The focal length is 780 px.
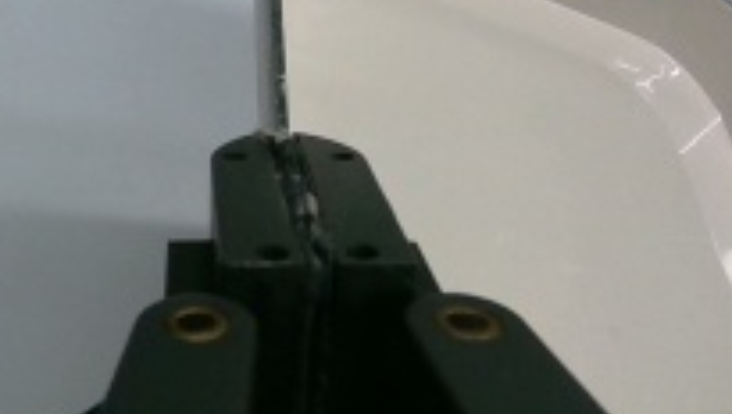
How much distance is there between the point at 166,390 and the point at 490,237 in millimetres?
122

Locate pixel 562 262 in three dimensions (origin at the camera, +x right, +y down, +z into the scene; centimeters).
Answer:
(4.2, 1.2, 18.3)

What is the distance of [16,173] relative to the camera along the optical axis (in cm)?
21.0

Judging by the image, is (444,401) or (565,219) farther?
(565,219)

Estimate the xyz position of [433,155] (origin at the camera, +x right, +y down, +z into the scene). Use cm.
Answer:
(1.4, -1.2, 17.8)

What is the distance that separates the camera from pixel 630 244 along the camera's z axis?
195 mm

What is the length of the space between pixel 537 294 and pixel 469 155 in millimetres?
33

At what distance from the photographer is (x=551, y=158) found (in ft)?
0.644

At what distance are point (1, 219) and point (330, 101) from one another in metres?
0.101

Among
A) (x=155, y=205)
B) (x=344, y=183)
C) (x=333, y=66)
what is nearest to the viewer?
(x=344, y=183)

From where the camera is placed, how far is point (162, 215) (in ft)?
0.748

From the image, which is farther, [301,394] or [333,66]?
[333,66]

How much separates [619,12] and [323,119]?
0.109 m

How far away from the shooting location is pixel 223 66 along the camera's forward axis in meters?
0.276

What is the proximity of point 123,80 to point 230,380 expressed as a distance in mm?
206

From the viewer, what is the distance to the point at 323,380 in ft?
0.266

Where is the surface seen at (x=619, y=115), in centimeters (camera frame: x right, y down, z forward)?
(6.5, -2.5, 21.9)

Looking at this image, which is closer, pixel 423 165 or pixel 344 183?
pixel 344 183

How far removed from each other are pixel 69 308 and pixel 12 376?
0.024 metres

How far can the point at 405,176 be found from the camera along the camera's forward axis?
17.1 centimetres

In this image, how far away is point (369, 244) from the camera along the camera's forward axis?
0.268 feet

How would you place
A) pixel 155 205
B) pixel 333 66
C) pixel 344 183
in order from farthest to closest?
1. pixel 155 205
2. pixel 333 66
3. pixel 344 183

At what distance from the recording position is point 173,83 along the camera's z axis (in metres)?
0.259
